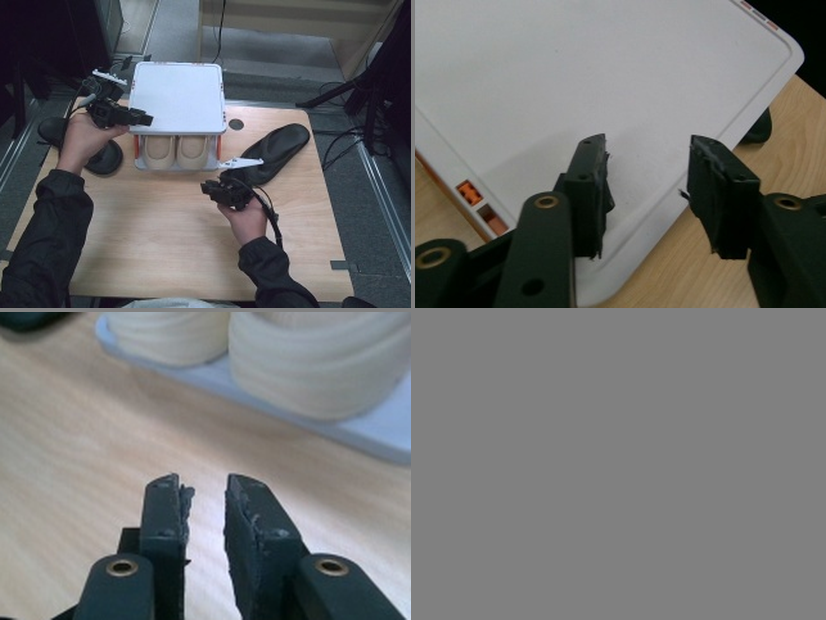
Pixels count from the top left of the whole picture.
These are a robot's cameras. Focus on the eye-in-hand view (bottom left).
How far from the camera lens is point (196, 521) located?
19.9 cm

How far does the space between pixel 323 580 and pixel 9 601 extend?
181 millimetres

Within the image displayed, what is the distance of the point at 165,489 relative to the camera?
0.097 m

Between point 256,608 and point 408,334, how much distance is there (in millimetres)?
153

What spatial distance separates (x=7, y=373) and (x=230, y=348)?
0.628ft

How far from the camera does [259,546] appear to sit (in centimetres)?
7.8

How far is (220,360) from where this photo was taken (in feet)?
0.796

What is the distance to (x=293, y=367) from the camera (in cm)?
17.6

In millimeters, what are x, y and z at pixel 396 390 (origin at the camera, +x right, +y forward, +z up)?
(97, 207, 38)

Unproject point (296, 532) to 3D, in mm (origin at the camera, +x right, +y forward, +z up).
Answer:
(18, 79, -13)

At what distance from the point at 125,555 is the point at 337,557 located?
1.64 inches

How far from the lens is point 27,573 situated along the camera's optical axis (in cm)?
19.8

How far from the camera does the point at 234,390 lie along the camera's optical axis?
0.230 meters

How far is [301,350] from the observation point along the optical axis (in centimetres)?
17.1

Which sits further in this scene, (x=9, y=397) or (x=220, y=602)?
(x=9, y=397)

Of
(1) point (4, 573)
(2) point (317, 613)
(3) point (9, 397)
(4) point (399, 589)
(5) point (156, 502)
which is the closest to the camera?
(2) point (317, 613)

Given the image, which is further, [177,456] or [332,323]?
[177,456]
